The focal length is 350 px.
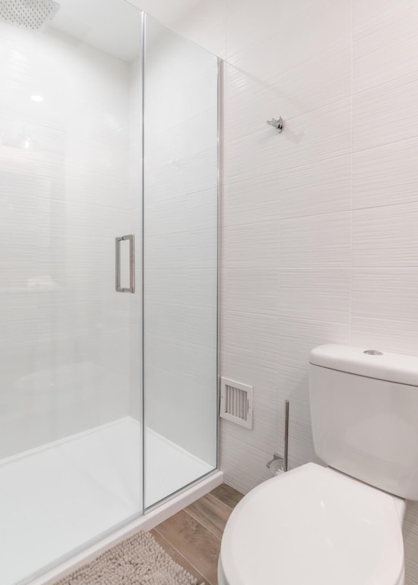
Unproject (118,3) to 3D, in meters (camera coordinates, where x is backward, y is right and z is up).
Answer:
(-1.46, -0.39, 1.24)

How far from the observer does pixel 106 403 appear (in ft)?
6.66

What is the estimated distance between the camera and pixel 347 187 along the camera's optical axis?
3.93 ft

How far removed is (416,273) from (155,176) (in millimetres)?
1159

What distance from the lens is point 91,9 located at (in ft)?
4.90

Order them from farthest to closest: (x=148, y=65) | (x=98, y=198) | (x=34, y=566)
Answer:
(x=98, y=198), (x=148, y=65), (x=34, y=566)

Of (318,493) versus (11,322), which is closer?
(318,493)

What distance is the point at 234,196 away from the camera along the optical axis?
1.60 metres

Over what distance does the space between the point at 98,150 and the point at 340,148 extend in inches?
50.8

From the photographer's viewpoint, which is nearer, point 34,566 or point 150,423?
point 34,566

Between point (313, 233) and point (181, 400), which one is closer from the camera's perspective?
point (313, 233)

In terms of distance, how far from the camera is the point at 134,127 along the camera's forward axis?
173 cm

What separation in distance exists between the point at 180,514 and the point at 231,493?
0.26 metres

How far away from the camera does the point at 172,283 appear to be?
1675 mm

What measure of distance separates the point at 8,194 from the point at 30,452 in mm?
1309

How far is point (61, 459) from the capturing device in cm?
184

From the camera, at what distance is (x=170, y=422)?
1.77 meters

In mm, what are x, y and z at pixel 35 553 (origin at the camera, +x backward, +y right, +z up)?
(-1238, -598, -894)

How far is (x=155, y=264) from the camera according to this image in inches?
63.2

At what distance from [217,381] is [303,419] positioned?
1.62 feet

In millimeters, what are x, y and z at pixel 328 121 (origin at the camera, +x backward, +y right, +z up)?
(-1239, 432, 620)

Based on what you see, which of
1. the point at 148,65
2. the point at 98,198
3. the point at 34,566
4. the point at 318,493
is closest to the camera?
the point at 318,493

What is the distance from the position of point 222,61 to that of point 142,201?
0.78m
